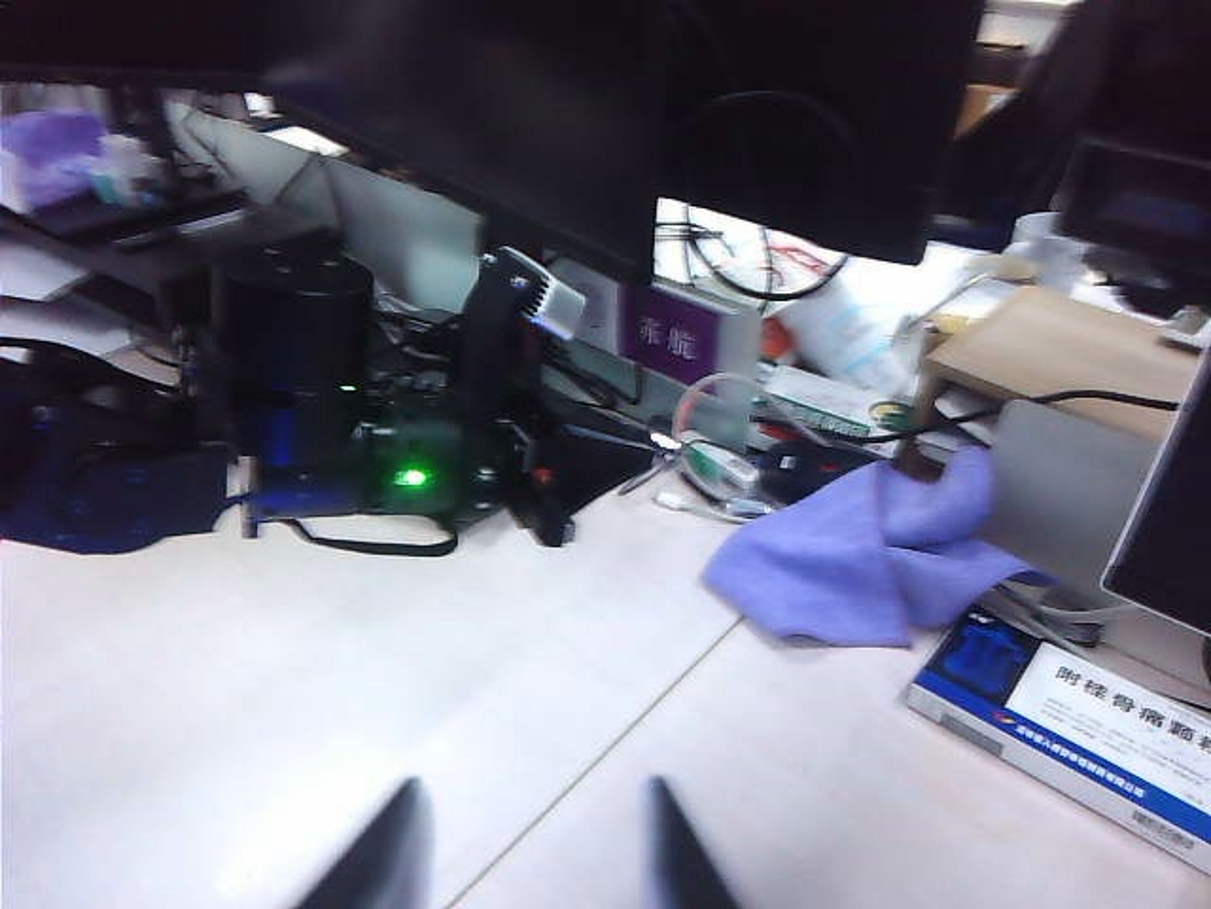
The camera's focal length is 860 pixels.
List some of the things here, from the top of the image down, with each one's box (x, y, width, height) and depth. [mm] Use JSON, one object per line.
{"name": "black computer monitor", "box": [662, 0, 322, 263], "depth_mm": 698}
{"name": "black computer monitor", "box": [0, 0, 274, 91], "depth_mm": 838}
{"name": "black computer monitor", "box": [265, 0, 397, 280], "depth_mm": 571}
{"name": "purple cloth", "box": [0, 112, 106, 96], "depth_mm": 862}
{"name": "wooden monitor stand", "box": [918, 288, 280, 153], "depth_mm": 716}
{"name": "black computer monitor", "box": [1103, 358, 108, 278], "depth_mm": 389}
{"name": "black computer mouse", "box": [755, 439, 127, 65], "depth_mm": 729}
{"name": "purple cloth", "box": [704, 447, 335, 199], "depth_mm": 625}
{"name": "blue and white medicine box", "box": [906, 610, 305, 265], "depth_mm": 522}

